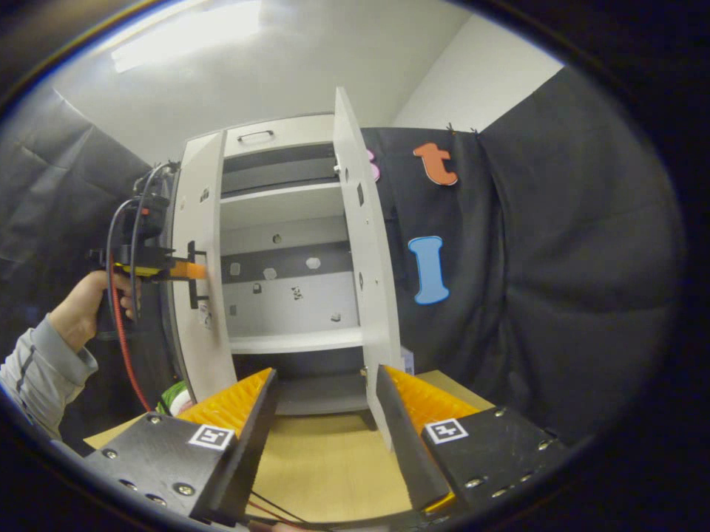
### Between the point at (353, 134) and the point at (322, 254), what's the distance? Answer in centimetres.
32.7 centimetres

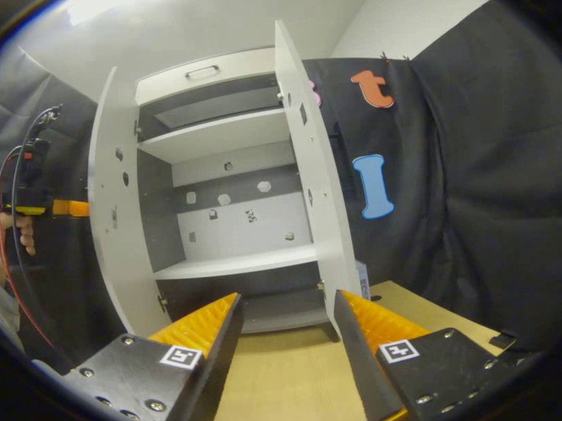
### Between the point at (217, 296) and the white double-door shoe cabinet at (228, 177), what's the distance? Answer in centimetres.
33.1 centimetres

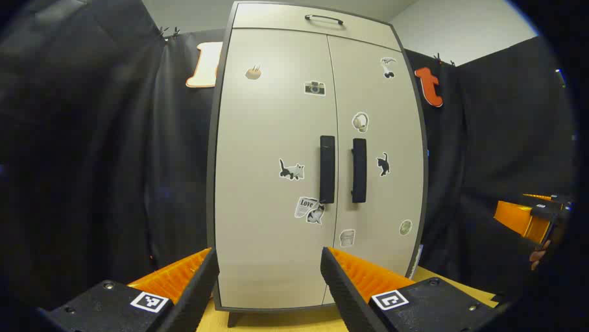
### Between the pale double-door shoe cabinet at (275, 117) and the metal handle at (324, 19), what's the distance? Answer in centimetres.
37.2 centimetres

